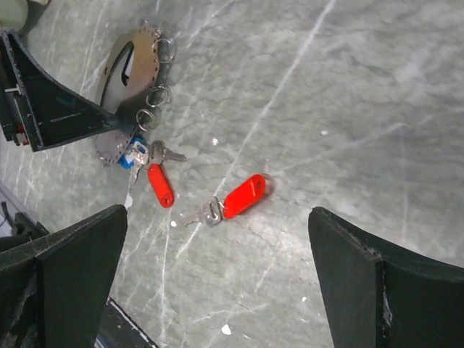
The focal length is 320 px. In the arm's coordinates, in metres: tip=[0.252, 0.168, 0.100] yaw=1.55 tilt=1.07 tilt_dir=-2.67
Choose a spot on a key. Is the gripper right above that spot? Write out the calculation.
Key: pixel (163, 154)
Spot straight below the gripper: (307, 201)
Error right in the image ≈ -0.155 m
Error up in the image ≈ 0.040 m
Image right, in the arm's axes = (cos(yaw), sin(yaw)) = (cos(1.55), sin(1.55)) = (0.021, 1.000)
Image up, in the arm's axes = (-sin(yaw), cos(yaw)) = (-1.000, 0.021)
Move = error right × image right + error up × image up = -0.155 × (0.021, 1.000) + 0.040 × (-1.000, 0.021) = (-0.043, -0.154) m
Target = tip + move = (0.252, 0.168) + (-0.043, -0.154) = (0.209, 0.014) m
Length of the move = √((-0.043)² + (-0.154)²) = 0.160 m
Lined up (within 0.02 m)? 0.160 ≥ 0.02, so no
